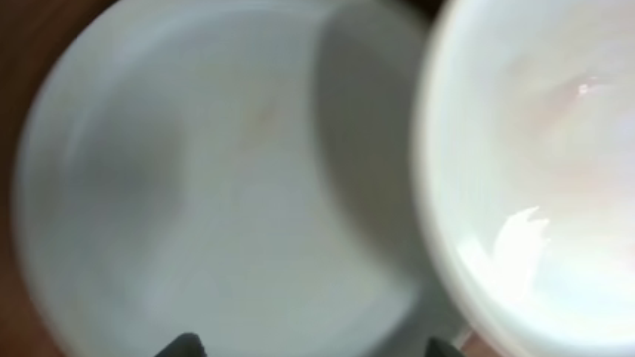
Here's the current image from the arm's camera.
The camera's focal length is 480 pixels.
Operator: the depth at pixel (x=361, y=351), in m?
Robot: 0.208
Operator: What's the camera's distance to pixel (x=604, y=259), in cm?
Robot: 19.9
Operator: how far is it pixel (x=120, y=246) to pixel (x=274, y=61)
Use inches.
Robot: 4.1
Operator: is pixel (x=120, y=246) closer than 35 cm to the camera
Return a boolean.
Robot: true
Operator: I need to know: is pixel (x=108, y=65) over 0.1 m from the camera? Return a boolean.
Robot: true
